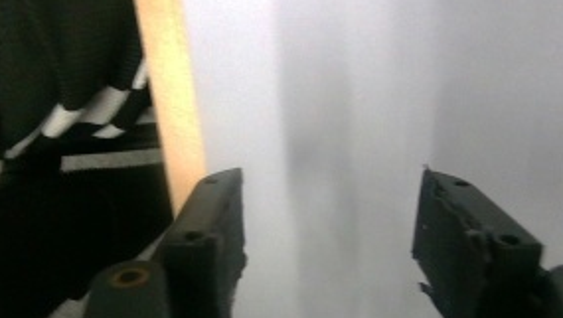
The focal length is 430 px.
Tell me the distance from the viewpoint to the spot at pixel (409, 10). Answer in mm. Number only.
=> 131
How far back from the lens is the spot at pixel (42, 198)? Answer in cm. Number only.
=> 26.4
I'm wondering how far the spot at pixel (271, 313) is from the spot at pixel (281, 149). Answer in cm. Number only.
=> 6.6
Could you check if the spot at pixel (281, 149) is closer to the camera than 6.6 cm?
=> No
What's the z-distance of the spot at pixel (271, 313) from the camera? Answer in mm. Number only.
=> 164
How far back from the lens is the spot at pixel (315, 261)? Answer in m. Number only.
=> 0.155
